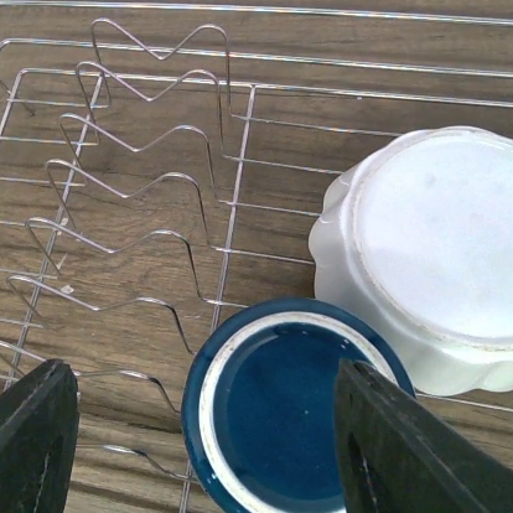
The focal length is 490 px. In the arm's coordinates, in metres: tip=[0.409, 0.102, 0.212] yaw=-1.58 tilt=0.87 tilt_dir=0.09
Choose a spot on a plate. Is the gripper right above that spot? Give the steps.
Plate: at (258, 398)
Where the gripper would land: (229, 410)
Offset right in the picture ≈ 0.010 m
Offset up in the picture ≈ 0.003 m
Picture right, in the arm's axes = (cos(yaw), sin(yaw)) = (cos(-1.58), sin(-1.58)) = (-0.009, -1.000)
Picture up, in the arm's axes = (-sin(yaw), cos(yaw)) = (1.000, -0.009)
Move = offset right * picture right + offset up * picture up = 0.010 * (-0.009, -1.000) + 0.003 * (1.000, -0.009) = (0.003, -0.010) m
Goal = tip + move = (0.409, 0.102) + (0.003, -0.010) = (0.412, 0.092) m
Length of the move = sqrt(0.003^2 + (-0.010)^2) = 0.010 m
Lined up (within 0.02 m)? 0.010 < 0.02, so yes
